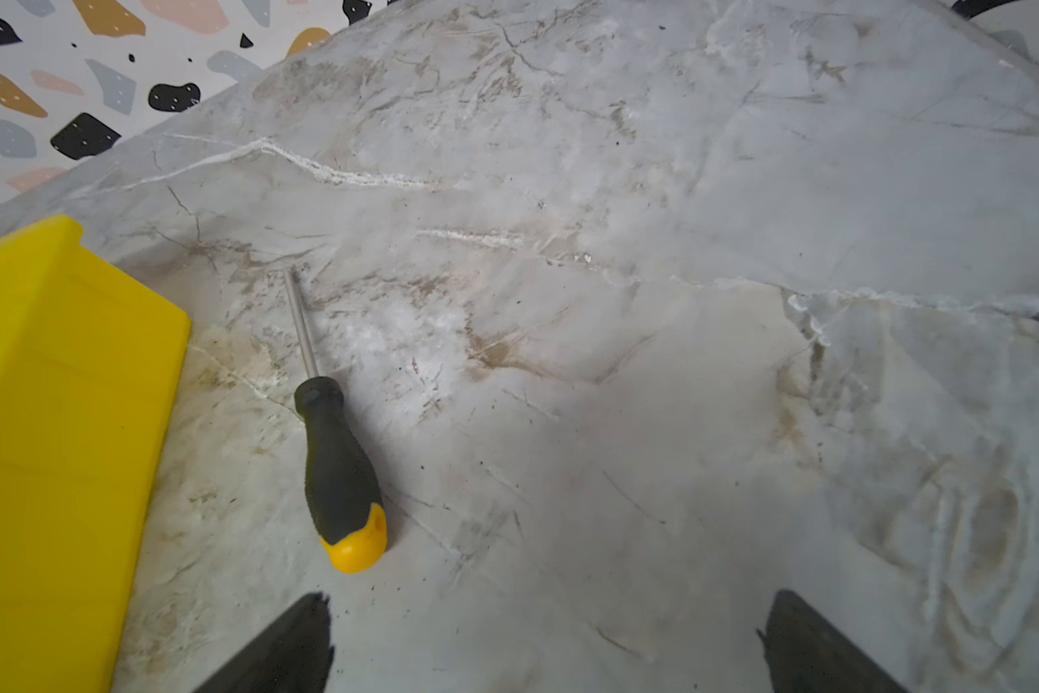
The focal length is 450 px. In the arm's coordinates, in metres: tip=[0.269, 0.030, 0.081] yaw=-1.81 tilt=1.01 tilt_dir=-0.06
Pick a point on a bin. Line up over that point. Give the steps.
Bin: at (24, 415)
Going straight down, the gripper lands at: (600, 620)
Error right in the image ~ -0.220 m
Error up in the image ~ 0.070 m
Image right, in the arm's axes = (cos(yaw), sin(yaw)) = (cos(-1.81), sin(-1.81)) = (-0.237, -0.972)
Image up, in the arm's axes = (-sin(yaw), cos(yaw)) = (0.972, -0.237)
Move = error right * image right + error up * image up = -0.220 * (-0.237, -0.972) + 0.070 * (0.972, -0.237) = (0.120, 0.197) m
Goal = tip + move = (0.269, 0.030) + (0.120, 0.197) = (0.389, 0.227) m
Distance to move = sqrt(0.120**2 + 0.197**2) = 0.231 m
Lined up to begin with (within 0.02 m)? 0.231 >= 0.02, so no
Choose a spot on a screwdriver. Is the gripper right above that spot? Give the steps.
Screwdriver: at (338, 462)
Going straight down, the gripper lands at: (600, 620)
Error right in the image ~ -0.101 m
Error up in the image ~ 0.054 m
Image right, in the arm's axes = (cos(yaw), sin(yaw)) = (cos(-1.81), sin(-1.81)) = (-0.237, -0.972)
Image up, in the arm's axes = (-sin(yaw), cos(yaw)) = (0.972, -0.237)
Move = error right * image right + error up * image up = -0.101 * (-0.237, -0.972) + 0.054 * (0.972, -0.237) = (0.076, 0.085) m
Goal = tip + move = (0.269, 0.030) + (0.076, 0.085) = (0.345, 0.115) m
Distance to move = sqrt(0.076**2 + 0.085**2) = 0.114 m
Lined up (within 0.02 m)? 0.114 >= 0.02, so no
